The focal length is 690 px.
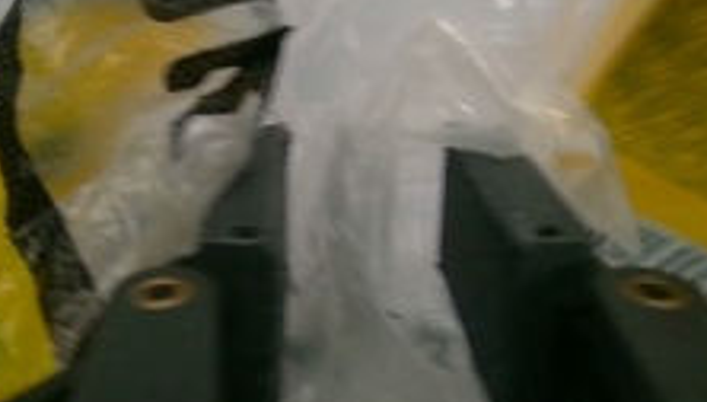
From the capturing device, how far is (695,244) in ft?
0.32

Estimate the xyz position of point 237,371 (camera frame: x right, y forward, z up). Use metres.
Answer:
(-0.013, 0.077, -0.019)

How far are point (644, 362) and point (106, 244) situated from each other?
0.06 meters

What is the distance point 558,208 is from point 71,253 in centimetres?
5.9

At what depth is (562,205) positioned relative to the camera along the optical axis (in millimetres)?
82

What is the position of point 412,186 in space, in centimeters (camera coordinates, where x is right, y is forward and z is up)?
(0.8, 10.1, 0.2)

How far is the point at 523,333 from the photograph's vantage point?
0.248 ft

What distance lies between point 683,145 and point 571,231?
3.1cm

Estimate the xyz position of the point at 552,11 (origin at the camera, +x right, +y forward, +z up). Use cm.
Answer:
(4.1, 14.4, 3.9)

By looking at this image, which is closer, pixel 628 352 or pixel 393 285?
pixel 628 352

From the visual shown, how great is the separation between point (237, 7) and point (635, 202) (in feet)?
0.20

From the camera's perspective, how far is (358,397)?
0.10 m

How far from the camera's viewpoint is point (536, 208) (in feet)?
0.27

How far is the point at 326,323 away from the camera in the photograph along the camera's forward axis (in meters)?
0.10

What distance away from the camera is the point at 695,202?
0.10 metres

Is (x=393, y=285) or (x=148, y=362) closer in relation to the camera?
(x=148, y=362)

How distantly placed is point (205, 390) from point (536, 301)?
36 millimetres

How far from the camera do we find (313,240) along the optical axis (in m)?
0.10

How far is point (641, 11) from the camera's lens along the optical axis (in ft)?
0.28
